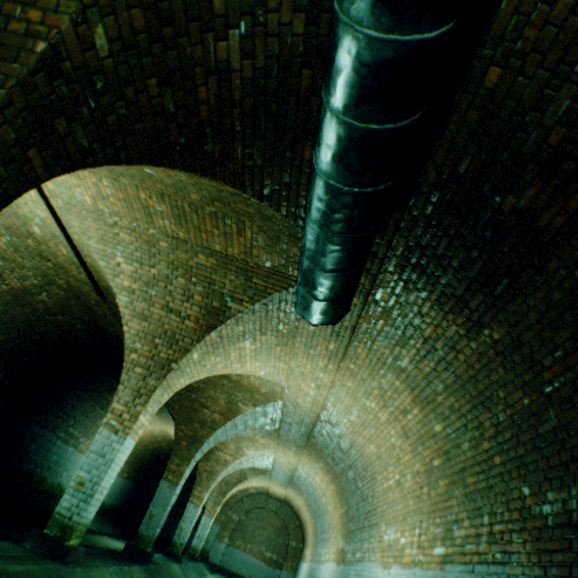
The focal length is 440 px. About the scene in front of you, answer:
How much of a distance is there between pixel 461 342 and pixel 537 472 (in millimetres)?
1476

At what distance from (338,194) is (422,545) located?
5.27 m

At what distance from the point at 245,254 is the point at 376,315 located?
194 cm

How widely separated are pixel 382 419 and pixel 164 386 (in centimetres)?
380

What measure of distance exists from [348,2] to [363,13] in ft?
0.36

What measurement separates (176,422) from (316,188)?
9475 millimetres

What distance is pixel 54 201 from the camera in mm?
6555

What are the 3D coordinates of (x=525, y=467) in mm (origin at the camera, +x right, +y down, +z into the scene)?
(2125, 1640, 4091)

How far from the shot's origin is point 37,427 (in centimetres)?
1238

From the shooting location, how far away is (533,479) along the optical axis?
393 cm

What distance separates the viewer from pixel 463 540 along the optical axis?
487 cm

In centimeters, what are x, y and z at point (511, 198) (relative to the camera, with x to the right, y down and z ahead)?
(171, -68, 367)

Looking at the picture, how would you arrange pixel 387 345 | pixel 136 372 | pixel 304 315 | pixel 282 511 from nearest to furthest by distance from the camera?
pixel 304 315 < pixel 387 345 < pixel 136 372 < pixel 282 511

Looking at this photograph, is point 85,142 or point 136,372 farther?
point 136,372

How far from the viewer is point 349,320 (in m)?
6.17

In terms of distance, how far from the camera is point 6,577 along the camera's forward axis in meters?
3.90

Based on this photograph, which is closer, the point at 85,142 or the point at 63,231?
the point at 85,142

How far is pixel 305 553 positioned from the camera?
20.1 meters

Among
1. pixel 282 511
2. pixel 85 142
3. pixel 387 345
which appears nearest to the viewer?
pixel 85 142

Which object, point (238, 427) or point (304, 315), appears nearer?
point (304, 315)

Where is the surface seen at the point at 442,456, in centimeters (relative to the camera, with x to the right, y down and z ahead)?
(201, 224, 588)

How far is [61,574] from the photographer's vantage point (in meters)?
5.05

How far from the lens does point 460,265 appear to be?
4.45m
